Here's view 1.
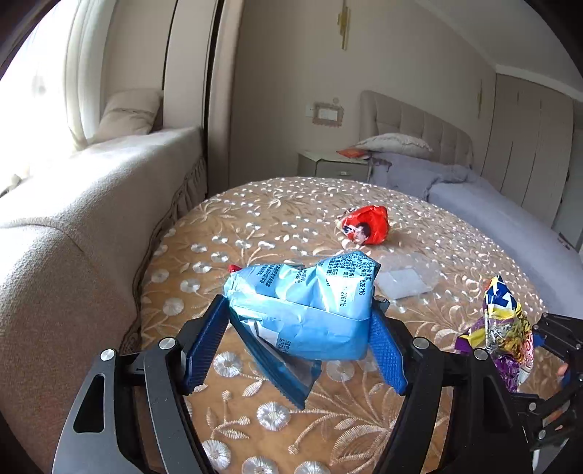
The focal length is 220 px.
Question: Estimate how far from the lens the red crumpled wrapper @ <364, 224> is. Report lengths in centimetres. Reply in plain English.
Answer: Seen from the camera, the red crumpled wrapper @ <364, 224> lies at a depth of 32.1 cm.

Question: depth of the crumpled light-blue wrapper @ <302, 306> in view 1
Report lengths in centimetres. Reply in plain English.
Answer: The distance from the camera to the crumpled light-blue wrapper @ <302, 306> in view 1 comes out to 9.9 cm.

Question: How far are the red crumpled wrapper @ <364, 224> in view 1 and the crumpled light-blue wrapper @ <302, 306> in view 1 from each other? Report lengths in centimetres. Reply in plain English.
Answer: The Euclidean distance from the red crumpled wrapper @ <364, 224> in view 1 to the crumpled light-blue wrapper @ <302, 306> in view 1 measures 25.1 cm.

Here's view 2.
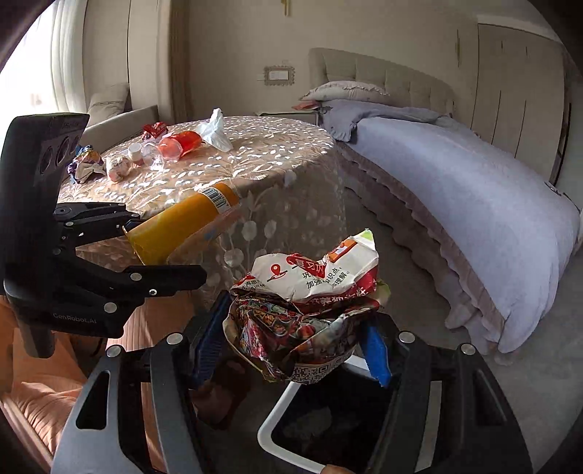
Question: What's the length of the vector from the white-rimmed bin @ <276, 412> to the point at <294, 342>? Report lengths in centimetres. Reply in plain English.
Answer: distance from the white-rimmed bin @ <276, 412> to the point at <294, 342> is roughly 27.2 cm

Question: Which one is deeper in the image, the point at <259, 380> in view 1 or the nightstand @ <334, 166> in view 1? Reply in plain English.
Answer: Comparing the point at <259, 380> in view 1 and the nightstand @ <334, 166> in view 1, the more distant object is the nightstand @ <334, 166> in view 1.

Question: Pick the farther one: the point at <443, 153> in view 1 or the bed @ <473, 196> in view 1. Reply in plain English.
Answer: Ranking the point at <443, 153> in view 1 and the bed @ <473, 196> in view 1 by depth, the farther comes out as the point at <443, 153> in view 1.

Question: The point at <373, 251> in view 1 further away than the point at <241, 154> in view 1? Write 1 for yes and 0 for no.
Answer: 0

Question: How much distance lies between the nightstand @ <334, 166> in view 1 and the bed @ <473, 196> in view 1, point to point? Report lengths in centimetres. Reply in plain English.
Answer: Measured in 3D, the distance from the nightstand @ <334, 166> in view 1 to the bed @ <473, 196> in view 1 is 99.3 cm.

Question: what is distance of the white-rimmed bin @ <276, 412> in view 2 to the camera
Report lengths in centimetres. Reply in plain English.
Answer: Seen from the camera, the white-rimmed bin @ <276, 412> in view 2 lies at a depth of 25.0 cm.

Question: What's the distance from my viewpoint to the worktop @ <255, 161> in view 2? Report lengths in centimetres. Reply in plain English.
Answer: The worktop @ <255, 161> in view 2 lies at roughly 31.0 cm from the camera.

